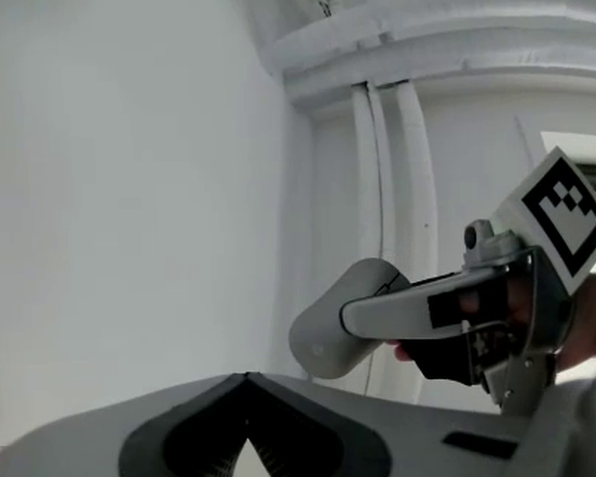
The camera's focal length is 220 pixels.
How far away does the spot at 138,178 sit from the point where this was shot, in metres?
0.362
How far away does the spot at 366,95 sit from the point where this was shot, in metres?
0.913
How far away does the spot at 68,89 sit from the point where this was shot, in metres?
0.227
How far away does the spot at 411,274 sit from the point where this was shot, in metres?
0.726
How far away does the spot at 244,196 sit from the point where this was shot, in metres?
0.662
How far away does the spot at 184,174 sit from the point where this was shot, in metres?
0.466
